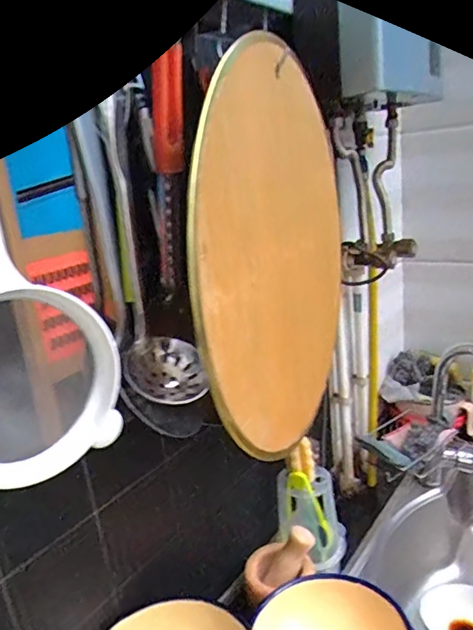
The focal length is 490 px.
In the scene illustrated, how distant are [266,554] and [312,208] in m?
0.509

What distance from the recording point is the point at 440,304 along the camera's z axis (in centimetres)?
125.9

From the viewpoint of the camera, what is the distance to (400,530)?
1053mm

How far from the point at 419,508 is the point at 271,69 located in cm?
92.2

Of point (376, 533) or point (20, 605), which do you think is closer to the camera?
point (20, 605)

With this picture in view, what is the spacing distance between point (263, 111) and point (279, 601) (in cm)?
62.9

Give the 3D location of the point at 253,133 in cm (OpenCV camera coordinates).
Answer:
(1.5, -16.9, 46.1)

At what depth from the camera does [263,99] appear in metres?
0.483

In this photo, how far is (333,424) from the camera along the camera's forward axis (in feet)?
3.268

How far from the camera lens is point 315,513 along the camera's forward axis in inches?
31.31

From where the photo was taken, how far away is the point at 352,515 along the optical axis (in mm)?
1043

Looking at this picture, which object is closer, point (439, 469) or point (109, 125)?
point (109, 125)

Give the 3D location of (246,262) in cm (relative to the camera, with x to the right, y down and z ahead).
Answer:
(1.0, -4.8, 45.9)

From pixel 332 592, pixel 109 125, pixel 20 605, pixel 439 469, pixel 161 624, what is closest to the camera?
pixel 109 125

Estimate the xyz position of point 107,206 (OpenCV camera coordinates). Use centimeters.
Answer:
(-9.5, -8.0, 36.4)

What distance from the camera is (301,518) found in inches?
31.27

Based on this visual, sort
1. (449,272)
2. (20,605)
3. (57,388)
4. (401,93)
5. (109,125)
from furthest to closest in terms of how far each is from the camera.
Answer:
(449,272), (401,93), (20,605), (57,388), (109,125)

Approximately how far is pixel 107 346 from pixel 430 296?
109.2 cm

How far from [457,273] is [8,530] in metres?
1.007

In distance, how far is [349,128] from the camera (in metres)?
0.870

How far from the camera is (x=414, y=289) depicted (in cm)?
128.0

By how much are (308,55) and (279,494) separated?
0.664 m

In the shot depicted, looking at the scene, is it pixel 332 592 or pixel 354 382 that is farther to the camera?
pixel 354 382
